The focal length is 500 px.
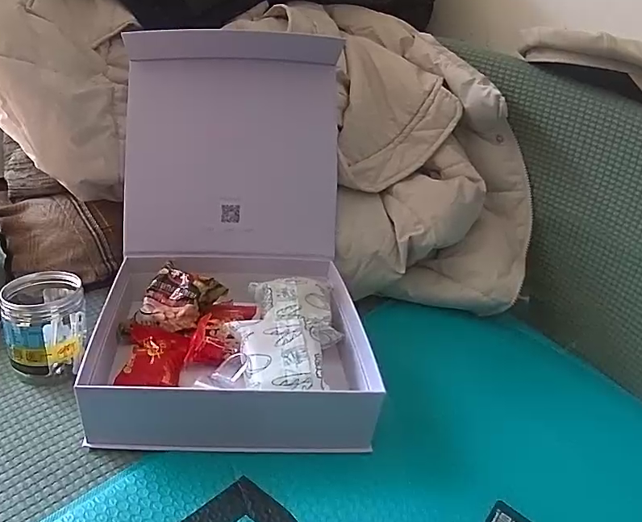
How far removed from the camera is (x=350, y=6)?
2.287 ft

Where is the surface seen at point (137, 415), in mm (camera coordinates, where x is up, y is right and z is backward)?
(-106, -127, -316)

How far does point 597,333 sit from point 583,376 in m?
0.07

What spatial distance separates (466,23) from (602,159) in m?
0.35

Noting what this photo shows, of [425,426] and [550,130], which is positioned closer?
[425,426]

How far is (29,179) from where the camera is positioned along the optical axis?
54.2 centimetres

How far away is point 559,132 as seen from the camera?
562 millimetres

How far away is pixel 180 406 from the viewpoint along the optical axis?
31.8 centimetres

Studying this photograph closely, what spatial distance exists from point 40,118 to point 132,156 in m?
0.11

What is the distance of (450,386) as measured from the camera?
0.46 meters

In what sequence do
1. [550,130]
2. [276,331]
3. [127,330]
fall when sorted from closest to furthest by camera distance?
[276,331]
[127,330]
[550,130]

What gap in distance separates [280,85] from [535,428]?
1.418 ft

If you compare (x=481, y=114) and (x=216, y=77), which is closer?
(x=216, y=77)

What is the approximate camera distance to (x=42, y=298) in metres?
0.42

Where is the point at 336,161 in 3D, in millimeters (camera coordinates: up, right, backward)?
(109, 20, -536)

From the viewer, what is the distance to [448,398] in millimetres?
443

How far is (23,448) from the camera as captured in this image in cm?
30.9

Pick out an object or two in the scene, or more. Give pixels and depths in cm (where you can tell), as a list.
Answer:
- white gift box (219, 421): 33.0 cm
- clear plastic jar (43, 328)
